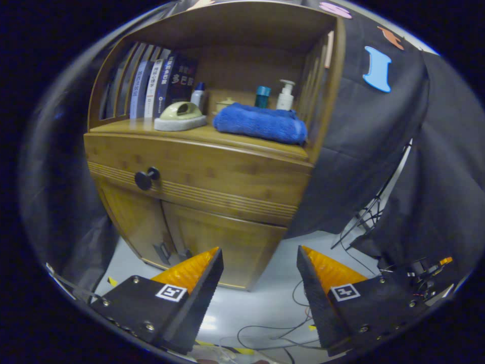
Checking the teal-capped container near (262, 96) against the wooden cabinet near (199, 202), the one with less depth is the wooden cabinet.
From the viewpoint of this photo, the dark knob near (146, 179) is 10.2 inches away.
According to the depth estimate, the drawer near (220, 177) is 10.7 inches from the camera.
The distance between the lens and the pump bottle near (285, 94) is 16.6 inches.
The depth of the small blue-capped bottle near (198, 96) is 17.7 inches.
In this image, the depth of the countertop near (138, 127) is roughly 11.6 inches.
